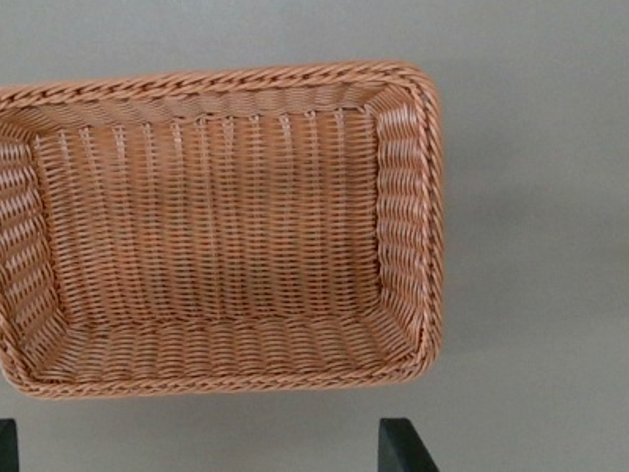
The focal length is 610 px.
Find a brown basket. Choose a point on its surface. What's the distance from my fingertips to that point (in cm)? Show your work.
Where the fingertips would meet: pixel (199, 432), depth ≈ 16.4 cm
Brown basket: pixel (186, 232), depth ≈ 50.0 cm
Forward = object depth − fingertip depth = 50.0 − 16.4 = 33.6 cm
Right of the fingertips ≈ -3.2 cm
Down from the fingertips ≈ -3.6 cm
Straight-line distance = √(forward² + right² + down²) = √(33.6² + (-3.2)² + (-3.6)²) = 33.9 cm
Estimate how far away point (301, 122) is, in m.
0.475
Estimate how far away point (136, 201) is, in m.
0.496
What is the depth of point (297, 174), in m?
0.486
